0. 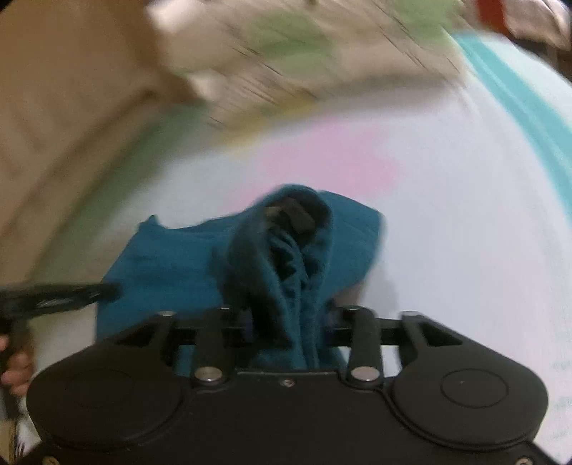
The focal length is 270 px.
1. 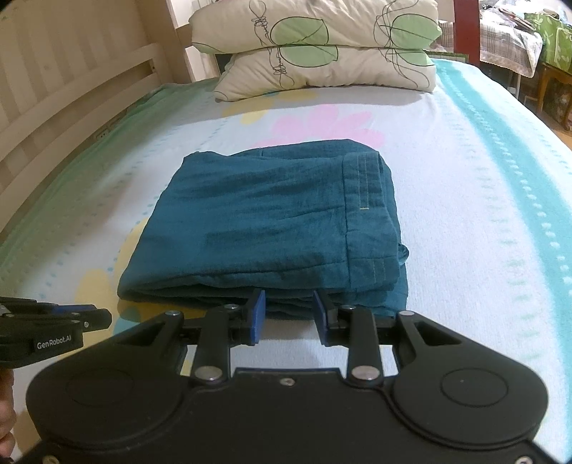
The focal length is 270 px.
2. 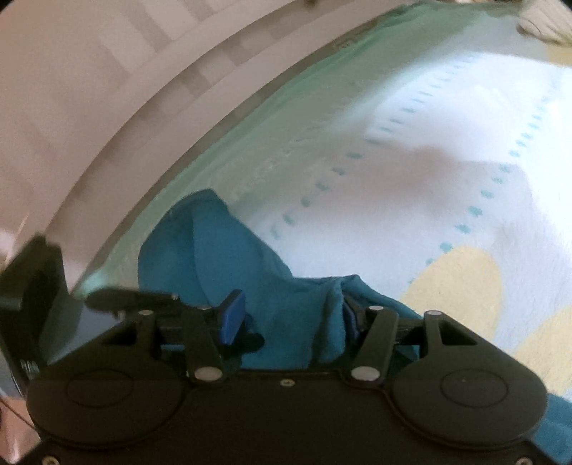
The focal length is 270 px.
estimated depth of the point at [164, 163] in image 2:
21.8 inches.
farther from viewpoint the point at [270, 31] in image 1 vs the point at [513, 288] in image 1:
The point at [270, 31] in image 1.
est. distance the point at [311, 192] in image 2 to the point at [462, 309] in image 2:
8.5 inches.
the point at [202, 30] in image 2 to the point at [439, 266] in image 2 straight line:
24.6 inches.
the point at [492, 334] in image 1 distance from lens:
5.8 inches.
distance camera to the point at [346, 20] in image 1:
15.7 inches.
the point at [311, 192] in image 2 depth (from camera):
12.1 inches.
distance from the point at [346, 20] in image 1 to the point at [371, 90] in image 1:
6.8 inches.
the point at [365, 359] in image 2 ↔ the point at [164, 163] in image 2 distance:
24.5 inches.
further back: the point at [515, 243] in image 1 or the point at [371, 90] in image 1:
The point at [371, 90] in image 1.
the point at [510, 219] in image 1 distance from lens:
8.7 inches.
